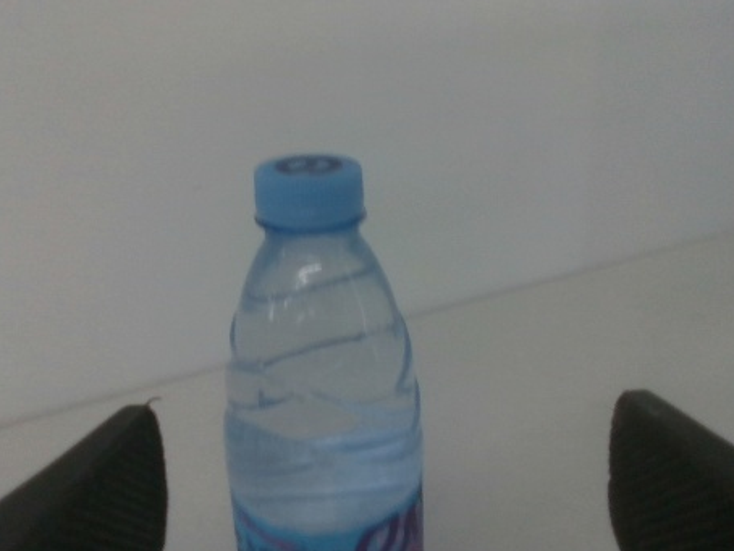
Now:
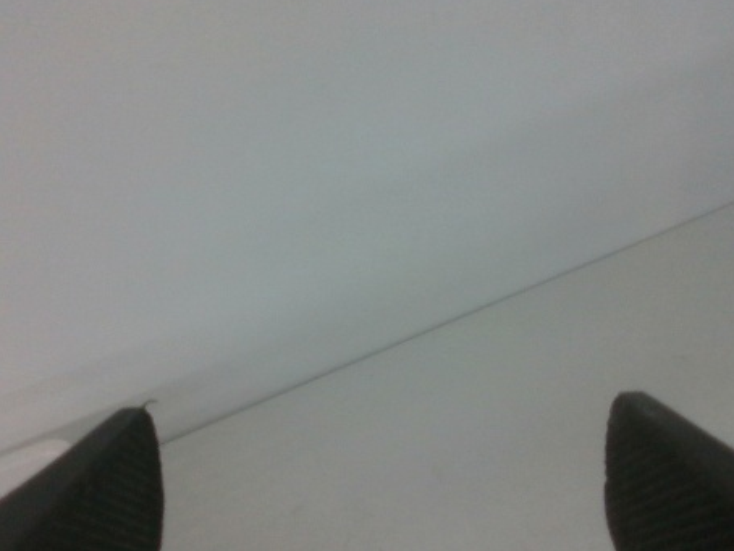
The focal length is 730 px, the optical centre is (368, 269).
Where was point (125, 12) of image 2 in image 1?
out of view
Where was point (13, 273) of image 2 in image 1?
out of view
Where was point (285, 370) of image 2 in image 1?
out of view
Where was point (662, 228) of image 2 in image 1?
[565, 263]
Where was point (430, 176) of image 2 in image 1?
[226, 61]
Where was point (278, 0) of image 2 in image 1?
out of view
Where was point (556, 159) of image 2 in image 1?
[424, 97]
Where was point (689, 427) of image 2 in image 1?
on the gripper
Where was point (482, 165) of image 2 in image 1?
[311, 68]
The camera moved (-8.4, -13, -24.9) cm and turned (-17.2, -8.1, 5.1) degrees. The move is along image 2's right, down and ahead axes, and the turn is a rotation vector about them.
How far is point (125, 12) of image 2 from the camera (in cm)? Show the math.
Same point in image 1: out of view, so can't triangulate
Depth ≈ 42.2 cm
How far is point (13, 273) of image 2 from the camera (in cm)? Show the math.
Same point in image 1: out of view, so can't triangulate
Depth ≈ 49.1 cm
